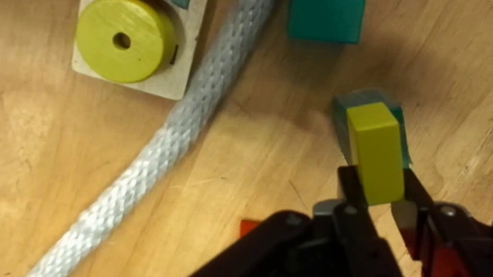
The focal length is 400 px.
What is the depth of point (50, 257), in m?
0.225
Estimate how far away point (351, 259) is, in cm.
9.6
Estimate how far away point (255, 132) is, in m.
0.225
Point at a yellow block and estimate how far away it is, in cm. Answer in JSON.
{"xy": [372, 122], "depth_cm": 15.0}
